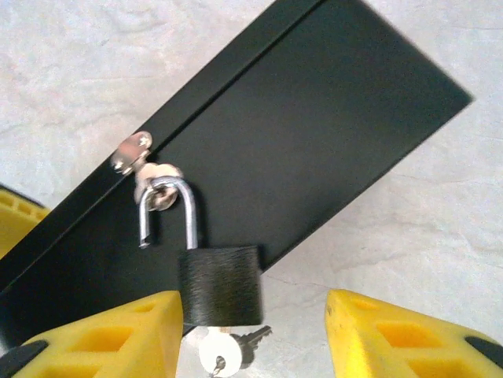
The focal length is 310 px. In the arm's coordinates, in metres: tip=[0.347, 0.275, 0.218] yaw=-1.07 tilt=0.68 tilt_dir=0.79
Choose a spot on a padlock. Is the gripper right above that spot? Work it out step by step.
Padlock: pixel (220, 283)
Where the gripper would land: (302, 266)
Gap right in the image ≈ -0.021 m
Gap up in the image ≈ 0.003 m
Image right, in the arm's axes = (cos(yaw), sin(yaw)) = (cos(-1.07), sin(-1.07)) = (0.480, -0.877)
Image up, in the arm's axes = (-sin(yaw), cos(yaw)) = (0.877, 0.480)
Move = gap right × image right + gap up × image up = -0.021 × (0.480, -0.877) + 0.003 × (0.877, 0.480) = (-0.007, 0.020) m
Goal = tip + move = (0.347, 0.275) + (-0.007, 0.020) = (0.340, 0.295) m
Length of the move = √((-0.007)² + 0.020²) = 0.021 m
Lined up (within 0.02 m)? 0.021 ≥ 0.02, so no
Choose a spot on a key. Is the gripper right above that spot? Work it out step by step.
Key: pixel (228, 350)
Where the gripper would land: (302, 266)
Gap right in the image ≈ -0.018 m
Gap up in the image ≈ -0.023 m
Image right, in the arm's axes = (cos(yaw), sin(yaw)) = (cos(-1.07), sin(-1.07)) = (0.480, -0.877)
Image up, in the arm's axes = (-sin(yaw), cos(yaw)) = (0.877, 0.480)
Move = gap right × image right + gap up × image up = -0.018 × (0.480, -0.877) + (-0.023) × (0.877, 0.480) = (-0.029, 0.005) m
Goal = tip + move = (0.347, 0.275) + (-0.029, 0.005) = (0.318, 0.280) m
Length of the move = √((-0.029)² + 0.005²) = 0.029 m
Lined up (within 0.02 m)? 0.029 ≥ 0.02, so no
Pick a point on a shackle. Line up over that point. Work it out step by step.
Shackle: pixel (191, 217)
Where the gripper would land: (302, 266)
Gap right in the image ≈ -0.037 m
Gap up in the image ≈ 0.032 m
Image right, in the arm's axes = (cos(yaw), sin(yaw)) = (cos(-1.07), sin(-1.07)) = (0.480, -0.877)
Image up, in the arm's axes = (-sin(yaw), cos(yaw)) = (0.877, 0.480)
Move = gap right × image right + gap up × image up = -0.037 × (0.480, -0.877) + 0.032 × (0.877, 0.480) = (0.010, 0.048) m
Goal = tip + move = (0.347, 0.275) + (0.010, 0.048) = (0.357, 0.323) m
Length of the move = √(0.010² + 0.048²) = 0.049 m
Lined up already (within 0.02 m)? 0.049 ≥ 0.02, so no
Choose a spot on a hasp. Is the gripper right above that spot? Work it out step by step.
Hasp: pixel (134, 150)
Where the gripper would land: (302, 266)
Gap right in the image ≈ -0.068 m
Gap up in the image ≈ 0.067 m
Image right, in the arm's axes = (cos(yaw), sin(yaw)) = (cos(-1.07), sin(-1.07)) = (0.480, -0.877)
Image up, in the arm's axes = (-sin(yaw), cos(yaw)) = (0.877, 0.480)
Move = gap right × image right + gap up × image up = -0.068 × (0.480, -0.877) + 0.067 × (0.877, 0.480) = (0.026, 0.092) m
Goal = tip + move = (0.347, 0.275) + (0.026, 0.092) = (0.373, 0.367) m
Length of the move = √(0.026² + 0.092²) = 0.096 m
Lined up (within 0.02 m)? 0.096 ≥ 0.02, so no
